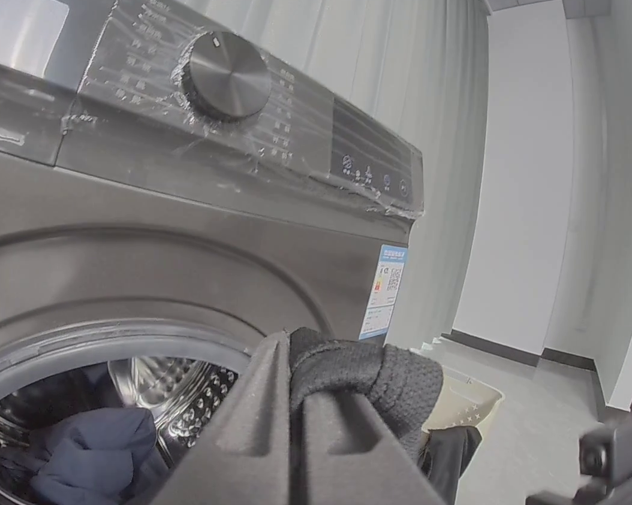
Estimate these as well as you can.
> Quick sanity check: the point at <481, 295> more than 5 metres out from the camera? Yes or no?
no
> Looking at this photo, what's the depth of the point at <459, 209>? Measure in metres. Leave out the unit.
2.06
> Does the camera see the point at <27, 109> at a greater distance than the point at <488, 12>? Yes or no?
no
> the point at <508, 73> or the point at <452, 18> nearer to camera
point at <452, 18>
